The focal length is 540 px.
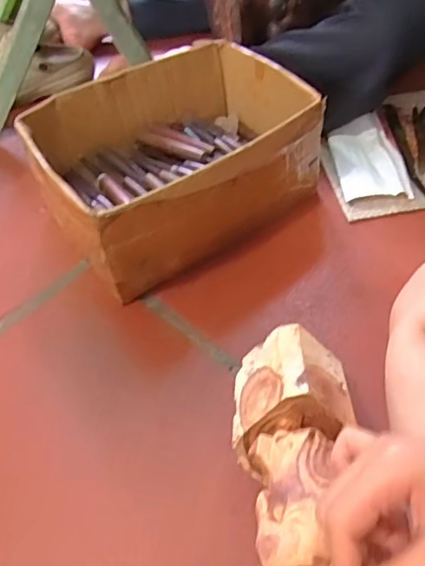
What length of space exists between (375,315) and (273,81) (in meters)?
0.35

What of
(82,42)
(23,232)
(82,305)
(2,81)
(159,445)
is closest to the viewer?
(159,445)

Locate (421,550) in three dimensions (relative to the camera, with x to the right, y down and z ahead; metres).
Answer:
(0.101, 0.128, 0.269)

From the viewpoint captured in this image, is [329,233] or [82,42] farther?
[82,42]

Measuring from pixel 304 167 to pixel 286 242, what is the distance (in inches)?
4.02

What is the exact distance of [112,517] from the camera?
0.54 meters

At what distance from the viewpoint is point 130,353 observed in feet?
2.06

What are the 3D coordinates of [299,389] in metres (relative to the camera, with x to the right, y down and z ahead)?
(0.068, 0.081, 0.424)

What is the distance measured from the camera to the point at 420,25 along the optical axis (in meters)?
0.84

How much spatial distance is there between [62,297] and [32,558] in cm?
26.8

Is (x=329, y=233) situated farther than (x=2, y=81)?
No

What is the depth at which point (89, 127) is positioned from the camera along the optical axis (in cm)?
76.6

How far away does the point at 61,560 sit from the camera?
51.3 cm

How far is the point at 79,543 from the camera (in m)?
0.52

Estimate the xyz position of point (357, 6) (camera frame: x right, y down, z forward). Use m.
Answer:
(0.206, -0.394, 0.723)

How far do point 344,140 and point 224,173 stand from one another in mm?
301

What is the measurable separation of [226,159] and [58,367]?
28.7 centimetres

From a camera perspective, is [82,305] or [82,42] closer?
[82,305]

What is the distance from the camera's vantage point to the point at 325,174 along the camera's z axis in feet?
2.57

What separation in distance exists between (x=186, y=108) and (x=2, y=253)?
0.33m

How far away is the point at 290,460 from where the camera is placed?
0.38 meters

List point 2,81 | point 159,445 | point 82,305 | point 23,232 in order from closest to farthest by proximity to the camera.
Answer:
point 159,445 < point 82,305 < point 23,232 < point 2,81

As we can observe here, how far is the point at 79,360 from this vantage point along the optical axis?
0.61 meters
